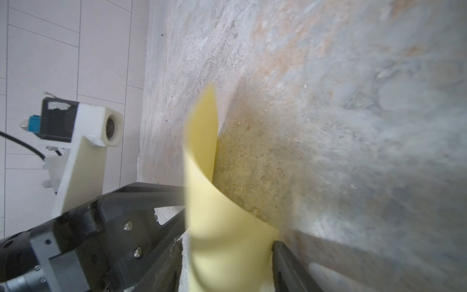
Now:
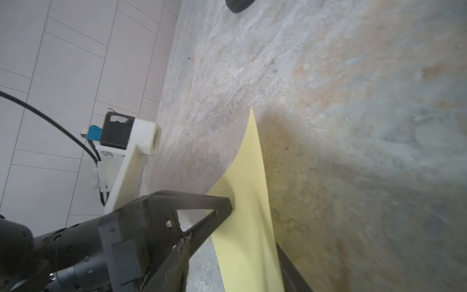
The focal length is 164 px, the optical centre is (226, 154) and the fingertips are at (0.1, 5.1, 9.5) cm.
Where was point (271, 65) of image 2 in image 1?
[232, 28]
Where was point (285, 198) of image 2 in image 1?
[248, 184]
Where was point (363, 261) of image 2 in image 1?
[320, 254]
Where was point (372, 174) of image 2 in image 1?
[330, 152]
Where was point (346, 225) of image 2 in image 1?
[304, 214]
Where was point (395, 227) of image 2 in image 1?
[353, 215]
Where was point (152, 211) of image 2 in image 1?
[104, 213]
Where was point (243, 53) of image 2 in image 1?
[207, 19]
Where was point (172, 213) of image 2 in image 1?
[137, 212]
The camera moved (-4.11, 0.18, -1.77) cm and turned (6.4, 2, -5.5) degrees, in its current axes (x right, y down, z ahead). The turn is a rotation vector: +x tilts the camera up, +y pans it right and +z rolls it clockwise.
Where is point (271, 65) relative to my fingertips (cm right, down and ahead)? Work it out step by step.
Same point in image 1: (232, 28)
Lens distortion: small
Without the rotation = (232, 28) rotated by (-6.4, -2, 5.5) degrees = (236, 56)
Shift in x = 236 − 271 = -35 px
Pixels from centre = 236 − 226 = 10 px
Depth = (focal length × move right − pixels from centre × move ahead) / shift = (164 × (-4.11) − 10 × (-1.77)) / (-35) = (-674.04 − (-17.7)) / (-35) = -656.34 / (-35) = 18.8 cm
Right of the camera ≈ 5.2 cm
Down from the camera ≈ -9.6 cm
Offset = (right, down, depth) − fingertips = (5.2, -9.6, 18.8) − (0.1, 5.1, 9.5) = (5.1, -14.7, 9.3) cm
If I closed now, would that point be between the fingertips? no
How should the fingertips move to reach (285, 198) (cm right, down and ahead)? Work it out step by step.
Same point in image 1: (248, 184)
Lens distortion: small
Without the rotation = (248, 184) rotated by (-6.4, -2, 5.5) degrees = (239, 205)
Shift in x = 239 − 285 = -46 px
Pixels from centre = 239 − 226 = 13 px
Depth = (focal length × move right − pixels from centre × move ahead) / shift = (164 × (-4.11) − 13 × (-1.77)) / (-46) = (-674.04 − (-23.01)) / (-46) = -651.03 / (-46) = 14.2 cm
Right of the camera ≈ 5.1 cm
Down from the camera ≈ 3.5 cm
Offset = (right, down, depth) − fingertips = (5.1, 3.5, 14.2) − (0.1, 5.1, 9.5) = (5.0, -1.6, 4.7) cm
If I closed now, would that point be between the fingertips? no
